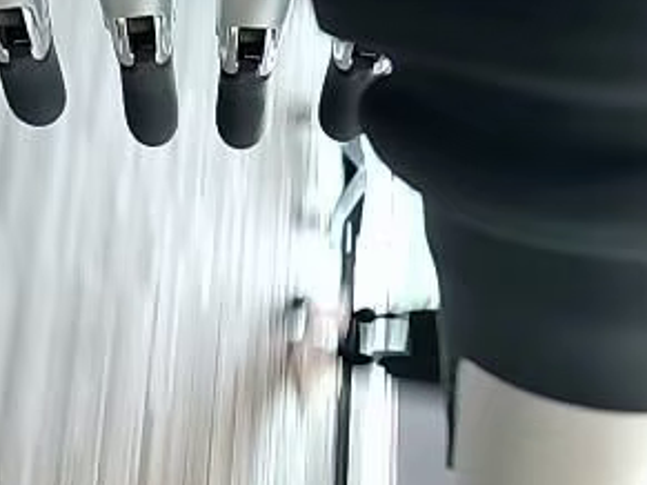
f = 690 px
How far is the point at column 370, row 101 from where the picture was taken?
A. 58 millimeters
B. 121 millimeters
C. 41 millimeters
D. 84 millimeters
D
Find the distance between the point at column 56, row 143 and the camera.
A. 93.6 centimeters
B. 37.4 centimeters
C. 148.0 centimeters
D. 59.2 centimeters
A
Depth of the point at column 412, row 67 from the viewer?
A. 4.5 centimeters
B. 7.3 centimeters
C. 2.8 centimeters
B
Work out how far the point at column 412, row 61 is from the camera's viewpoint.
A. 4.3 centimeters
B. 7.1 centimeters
B
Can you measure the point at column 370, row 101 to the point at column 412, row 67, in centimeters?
1.2 centimeters
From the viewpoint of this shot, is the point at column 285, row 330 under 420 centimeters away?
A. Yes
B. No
A
